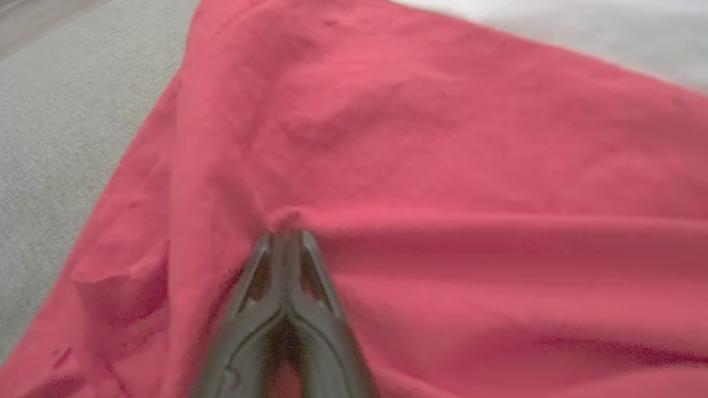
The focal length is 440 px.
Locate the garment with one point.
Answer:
[468, 149]

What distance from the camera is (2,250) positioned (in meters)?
0.176

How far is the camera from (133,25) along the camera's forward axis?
13.09 inches

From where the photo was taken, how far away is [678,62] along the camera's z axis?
20.4 centimetres

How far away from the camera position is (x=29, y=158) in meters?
0.223

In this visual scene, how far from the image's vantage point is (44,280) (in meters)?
0.158

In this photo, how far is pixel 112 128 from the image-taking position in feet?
0.742

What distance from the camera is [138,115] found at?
0.227 meters

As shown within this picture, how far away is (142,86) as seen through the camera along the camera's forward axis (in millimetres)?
251
